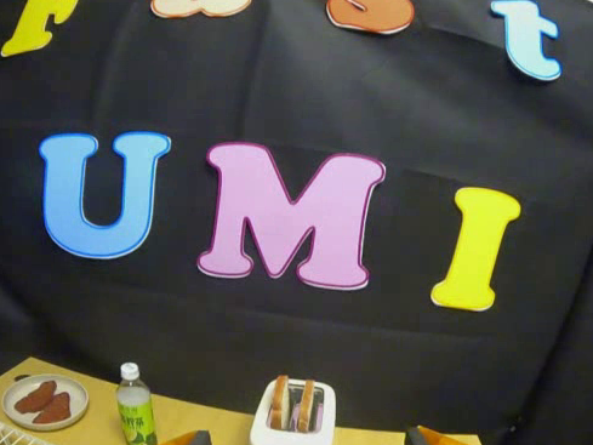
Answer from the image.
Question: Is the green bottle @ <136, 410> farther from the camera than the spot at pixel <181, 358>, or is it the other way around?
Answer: The spot at pixel <181, 358>.

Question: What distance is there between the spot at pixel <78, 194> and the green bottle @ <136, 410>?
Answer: 536 mm.

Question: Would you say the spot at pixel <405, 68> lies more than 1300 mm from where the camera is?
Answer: No.

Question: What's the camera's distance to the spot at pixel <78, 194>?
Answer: 785 mm.

